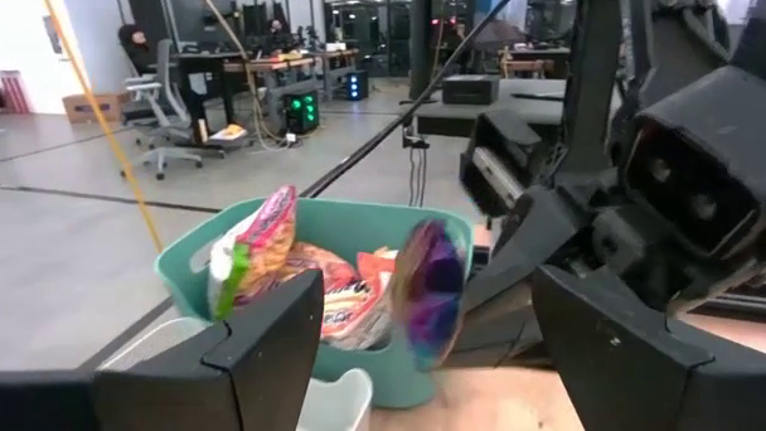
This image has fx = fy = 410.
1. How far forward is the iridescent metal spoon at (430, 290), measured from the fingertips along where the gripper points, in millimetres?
21 millimetres
